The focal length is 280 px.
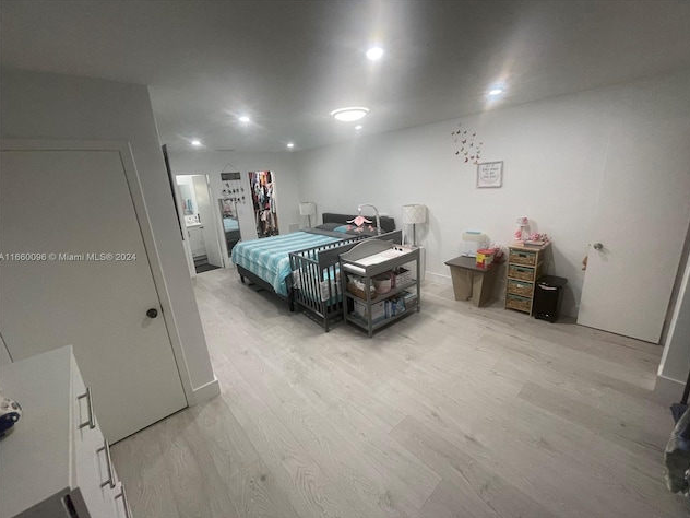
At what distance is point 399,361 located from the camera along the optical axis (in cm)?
263

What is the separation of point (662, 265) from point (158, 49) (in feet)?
13.3

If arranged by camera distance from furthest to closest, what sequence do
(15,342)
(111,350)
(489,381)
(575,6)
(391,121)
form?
1. (391,121)
2. (489,381)
3. (111,350)
4. (15,342)
5. (575,6)

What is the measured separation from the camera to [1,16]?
1024 millimetres

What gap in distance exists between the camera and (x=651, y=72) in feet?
7.25

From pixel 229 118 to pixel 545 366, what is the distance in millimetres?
3873

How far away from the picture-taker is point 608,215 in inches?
102

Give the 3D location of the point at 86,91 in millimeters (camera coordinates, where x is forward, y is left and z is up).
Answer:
(1569, 1466, 953)

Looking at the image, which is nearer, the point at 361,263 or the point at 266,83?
the point at 266,83

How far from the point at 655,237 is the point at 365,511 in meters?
3.20

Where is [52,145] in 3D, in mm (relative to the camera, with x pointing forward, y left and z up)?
(1499, 1582, 613)

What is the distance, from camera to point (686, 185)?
224cm

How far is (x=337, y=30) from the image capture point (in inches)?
52.0

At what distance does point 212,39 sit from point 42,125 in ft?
3.43

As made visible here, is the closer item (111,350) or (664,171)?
(111,350)

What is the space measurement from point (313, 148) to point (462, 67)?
447cm

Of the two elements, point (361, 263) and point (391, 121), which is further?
point (391, 121)

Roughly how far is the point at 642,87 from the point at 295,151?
18.6 feet

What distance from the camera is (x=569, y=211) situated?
2.98 metres

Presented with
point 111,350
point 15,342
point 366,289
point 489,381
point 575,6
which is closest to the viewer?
point 575,6

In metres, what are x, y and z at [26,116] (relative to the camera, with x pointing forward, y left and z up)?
(1.44, 1.65, 0.74)

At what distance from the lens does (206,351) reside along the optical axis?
2.27 m

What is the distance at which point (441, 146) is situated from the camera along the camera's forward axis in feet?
12.7
